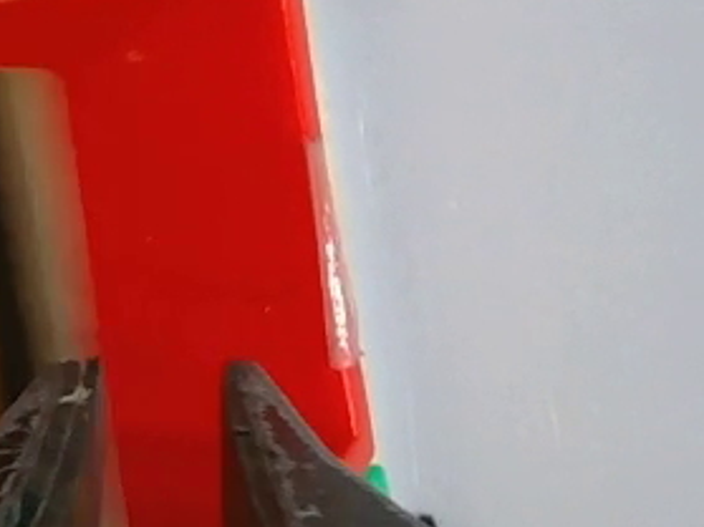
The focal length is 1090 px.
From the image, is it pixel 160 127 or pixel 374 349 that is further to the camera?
pixel 374 349

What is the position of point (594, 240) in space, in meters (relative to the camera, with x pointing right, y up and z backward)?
(0.094, 0.010, -0.456)

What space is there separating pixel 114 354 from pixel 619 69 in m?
0.262

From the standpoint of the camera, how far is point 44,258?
7.43 inches

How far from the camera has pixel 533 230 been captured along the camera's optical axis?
1.515ft

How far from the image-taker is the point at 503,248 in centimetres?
46.9

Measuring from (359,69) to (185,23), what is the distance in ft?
0.852

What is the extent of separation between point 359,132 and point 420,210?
4.2 centimetres

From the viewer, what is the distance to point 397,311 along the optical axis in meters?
0.494

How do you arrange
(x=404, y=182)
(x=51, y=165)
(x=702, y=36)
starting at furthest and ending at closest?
1. (x=404, y=182)
2. (x=702, y=36)
3. (x=51, y=165)

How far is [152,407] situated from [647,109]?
0.264 m

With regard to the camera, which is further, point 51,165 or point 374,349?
point 374,349

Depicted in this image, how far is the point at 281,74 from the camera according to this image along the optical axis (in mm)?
202

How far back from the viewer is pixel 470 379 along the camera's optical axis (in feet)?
1.626

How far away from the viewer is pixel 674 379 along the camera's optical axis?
0.467m

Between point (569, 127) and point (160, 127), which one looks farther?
point (569, 127)

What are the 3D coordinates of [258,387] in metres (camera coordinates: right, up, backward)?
(-0.011, -0.015, -0.130)

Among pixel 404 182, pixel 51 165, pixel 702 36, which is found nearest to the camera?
pixel 51 165

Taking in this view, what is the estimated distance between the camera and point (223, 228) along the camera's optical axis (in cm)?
21.3

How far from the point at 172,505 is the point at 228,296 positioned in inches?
1.77

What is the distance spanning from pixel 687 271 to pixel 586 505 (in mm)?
119

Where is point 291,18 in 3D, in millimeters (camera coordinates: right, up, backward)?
(-12, 45, -200)

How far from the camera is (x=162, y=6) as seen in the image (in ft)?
0.655
